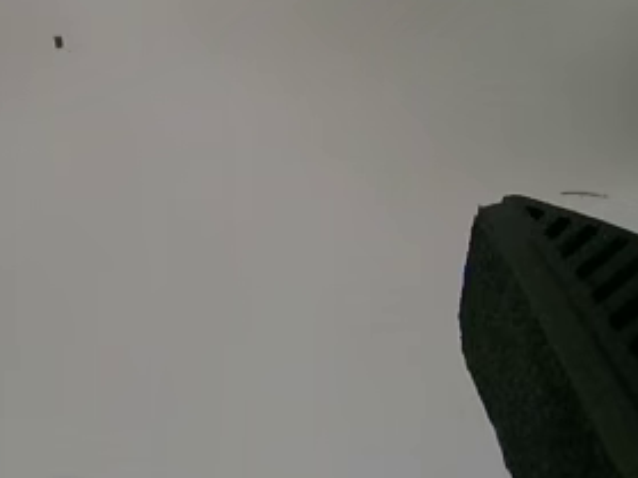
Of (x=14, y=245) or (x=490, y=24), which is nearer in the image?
(x=14, y=245)

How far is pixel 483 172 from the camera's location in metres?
0.430

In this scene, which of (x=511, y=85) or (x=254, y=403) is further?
(x=511, y=85)

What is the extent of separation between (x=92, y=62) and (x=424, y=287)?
183mm

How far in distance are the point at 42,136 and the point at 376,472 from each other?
20.5cm

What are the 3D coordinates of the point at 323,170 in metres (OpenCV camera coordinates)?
(0.001, -0.032, 0.415)

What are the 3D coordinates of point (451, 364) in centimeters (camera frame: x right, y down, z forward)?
(5.6, 5.4, 40.7)

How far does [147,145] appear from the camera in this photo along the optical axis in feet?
1.311

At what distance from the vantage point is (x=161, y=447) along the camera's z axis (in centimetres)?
37.4

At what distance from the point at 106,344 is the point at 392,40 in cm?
19.9

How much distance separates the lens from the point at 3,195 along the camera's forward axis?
381 mm

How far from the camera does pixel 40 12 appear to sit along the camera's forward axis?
15.82 inches

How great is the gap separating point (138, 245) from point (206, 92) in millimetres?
79

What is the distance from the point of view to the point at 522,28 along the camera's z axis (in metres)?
0.452

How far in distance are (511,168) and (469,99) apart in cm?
3.8

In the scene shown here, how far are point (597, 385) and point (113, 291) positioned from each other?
12.47 inches

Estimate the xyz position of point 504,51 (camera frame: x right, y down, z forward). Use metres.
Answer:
(0.090, -0.093, 0.447)

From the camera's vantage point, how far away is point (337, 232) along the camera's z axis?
0.410 metres

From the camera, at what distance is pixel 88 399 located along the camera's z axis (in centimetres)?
37.2

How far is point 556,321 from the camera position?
96mm

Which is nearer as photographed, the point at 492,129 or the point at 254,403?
the point at 254,403
